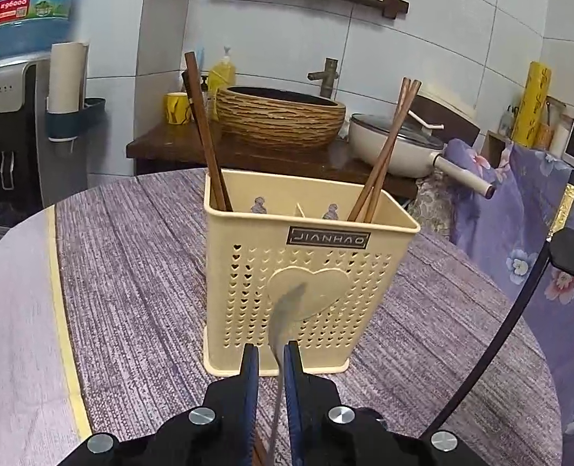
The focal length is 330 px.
(1) What is the depth value of the side table at (172, 147) in cm? Reply in plain English.
Solution: The side table at (172, 147) sits about 80.1 cm away.
(2) What's the range from the camera to the cream utensil holder at (313, 277) in cm? Reply in plain English.
Solution: Maybe 21.3 cm.
(3) Find the distance between the black chopstick at (486, 364) and the camera. In cm, please. Reply in plain English.
Solution: About 15.5 cm from the camera.
(4) The spot at pixel (236, 288) closer than the spot at pixel (375, 67)?
Solution: yes
(5) If I drew a straight line from the side table at (172, 147) to the black chopstick at (486, 364), how long would it be in cm? Reply in plain English.
Solution: Roughly 81.9 cm.
(6) Which object, the spot at pixel (136, 161) or the spot at pixel (81, 366), has more distance to the camera? Reply in plain English.
Solution: The spot at pixel (136, 161), it's more distant.
(7) What is the distance between the camera and the metal spoon at (289, 307) in cm? Reply in plain English.
Solution: The metal spoon at (289, 307) sits about 22.5 cm away.
